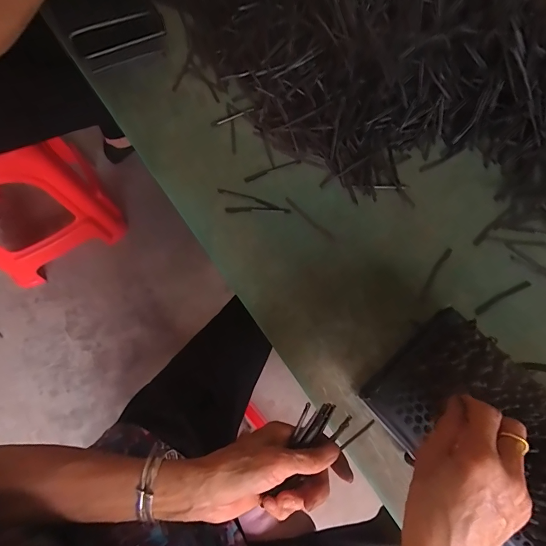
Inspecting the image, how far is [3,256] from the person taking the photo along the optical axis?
1019 mm

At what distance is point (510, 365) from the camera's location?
339mm

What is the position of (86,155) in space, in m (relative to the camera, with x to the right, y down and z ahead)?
(-0.682, -0.428, 1.245)

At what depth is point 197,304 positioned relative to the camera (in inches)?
43.35

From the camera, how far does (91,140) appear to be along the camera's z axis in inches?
47.35

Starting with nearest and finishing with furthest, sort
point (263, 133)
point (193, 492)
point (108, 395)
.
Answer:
point (193, 492)
point (263, 133)
point (108, 395)

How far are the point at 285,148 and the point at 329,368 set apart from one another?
0.35 metres

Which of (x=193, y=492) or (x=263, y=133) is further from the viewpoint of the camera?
(x=263, y=133)

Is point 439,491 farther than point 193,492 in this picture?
No

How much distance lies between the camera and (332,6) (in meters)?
0.49

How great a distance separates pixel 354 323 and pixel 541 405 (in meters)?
0.21

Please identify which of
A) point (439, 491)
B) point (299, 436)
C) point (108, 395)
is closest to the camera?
point (439, 491)

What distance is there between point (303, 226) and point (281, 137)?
16.2 centimetres

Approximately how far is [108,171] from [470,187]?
4.136 feet

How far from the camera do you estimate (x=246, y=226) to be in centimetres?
51.3

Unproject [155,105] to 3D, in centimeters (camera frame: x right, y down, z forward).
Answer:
(-20.7, -29.4, 59.9)

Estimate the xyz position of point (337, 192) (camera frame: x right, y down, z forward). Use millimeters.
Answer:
(101, -125, 531)

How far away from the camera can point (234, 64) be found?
58.6 cm

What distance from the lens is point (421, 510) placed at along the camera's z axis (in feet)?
0.81

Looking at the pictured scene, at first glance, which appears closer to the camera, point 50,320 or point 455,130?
point 455,130

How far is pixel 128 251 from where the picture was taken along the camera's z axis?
1.09m

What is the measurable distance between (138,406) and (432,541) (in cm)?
39.7

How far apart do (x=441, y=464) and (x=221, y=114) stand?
0.57m
